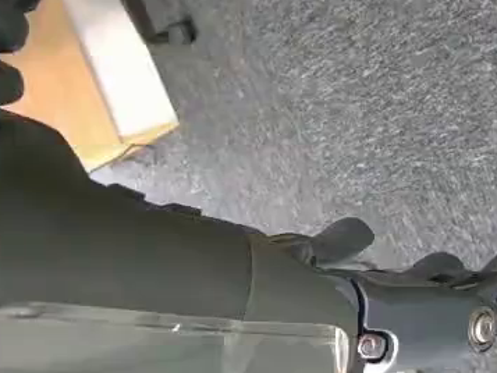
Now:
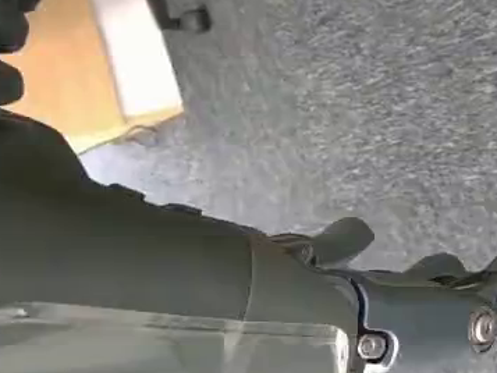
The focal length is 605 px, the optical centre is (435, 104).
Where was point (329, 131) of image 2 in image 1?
[329, 128]
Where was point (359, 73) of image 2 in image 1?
[354, 66]
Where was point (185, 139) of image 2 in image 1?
[184, 153]
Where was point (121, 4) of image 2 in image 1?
[104, 24]
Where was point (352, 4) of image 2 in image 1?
out of view
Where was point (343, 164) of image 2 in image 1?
[347, 160]
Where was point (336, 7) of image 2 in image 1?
[323, 2]
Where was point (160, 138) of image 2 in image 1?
[158, 155]
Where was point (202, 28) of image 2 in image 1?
[188, 39]
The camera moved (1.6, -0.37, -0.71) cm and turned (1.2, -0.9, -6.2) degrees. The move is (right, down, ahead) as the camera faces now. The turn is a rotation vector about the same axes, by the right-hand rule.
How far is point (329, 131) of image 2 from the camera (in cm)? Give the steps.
In image 1: (329, 128)
Lens distortion: small
Corrected for the turn = (329, 128) rotated by (-1.2, 0.9, 6.2) degrees = (336, 130)
Parallax in x = 336 − 329 = 7 px, too small to triangulate
Depth by eye ≈ 112.4 cm
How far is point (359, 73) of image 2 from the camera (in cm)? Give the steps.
In image 1: (354, 66)
Lens distortion: small
Corrected for the turn = (354, 66) rotated by (-1.2, 0.9, 6.2) degrees = (368, 71)
Parallax in x = 368 − 359 = 9 px, too small to triangulate
Depth by eye ≈ 103.1 cm
